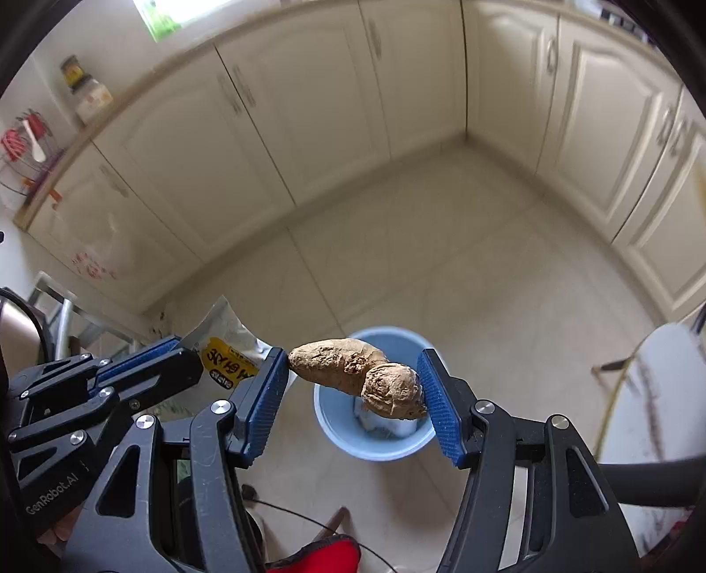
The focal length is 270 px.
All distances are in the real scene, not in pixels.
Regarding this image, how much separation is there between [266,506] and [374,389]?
74.9 cm

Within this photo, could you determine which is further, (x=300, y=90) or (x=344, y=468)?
(x=300, y=90)

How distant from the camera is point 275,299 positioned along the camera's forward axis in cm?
88.4

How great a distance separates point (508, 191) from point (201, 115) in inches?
42.50

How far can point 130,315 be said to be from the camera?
906 mm

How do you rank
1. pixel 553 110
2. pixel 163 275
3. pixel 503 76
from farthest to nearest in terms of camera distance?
pixel 163 275
pixel 503 76
pixel 553 110

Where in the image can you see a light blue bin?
(375,441)

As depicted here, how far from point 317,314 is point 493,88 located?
1057mm

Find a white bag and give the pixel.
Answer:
(237, 339)

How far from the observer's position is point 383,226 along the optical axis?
36.49 inches

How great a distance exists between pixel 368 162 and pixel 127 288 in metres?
1.107

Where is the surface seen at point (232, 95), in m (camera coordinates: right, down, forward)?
(-0.326, -0.521, 0.570)

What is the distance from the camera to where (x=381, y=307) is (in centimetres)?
78.6

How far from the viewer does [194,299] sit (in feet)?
3.205

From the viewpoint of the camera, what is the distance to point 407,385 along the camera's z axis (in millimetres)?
106

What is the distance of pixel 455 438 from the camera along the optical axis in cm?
6.9

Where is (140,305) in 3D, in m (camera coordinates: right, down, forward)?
(-0.919, 0.095, 0.934)

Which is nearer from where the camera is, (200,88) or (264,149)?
(200,88)

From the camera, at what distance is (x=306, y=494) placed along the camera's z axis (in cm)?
54.4
